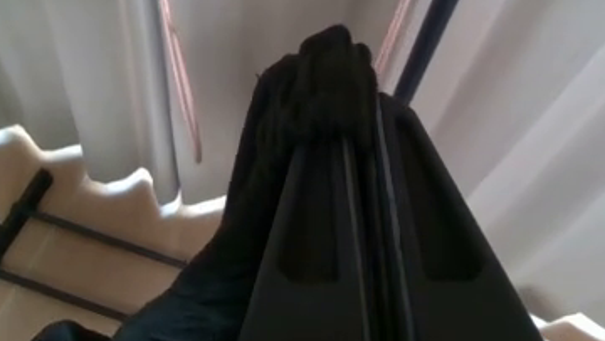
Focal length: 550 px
Tell me the distance between the camera and the spot at (246, 49). In centimetres, please.
Answer: ~94 centimeters
Tell me the distance between the camera and the spot at (222, 57). In centimetres, please.
Answer: ~97 centimeters
Tell me the distance between the camera and the spot at (224, 83). In centimetres, please.
Answer: ~103 centimeters
Tell me the distance between the camera and the spot at (293, 158). In centimetres, please.
Answer: ~10 centimeters
Tell me the distance between the camera and the spot at (111, 152). In centimetres, please.
Answer: ~134 centimeters
Tell me the distance between the camera and the spot at (136, 79). In centimetres, please.
Answer: ~106 centimeters
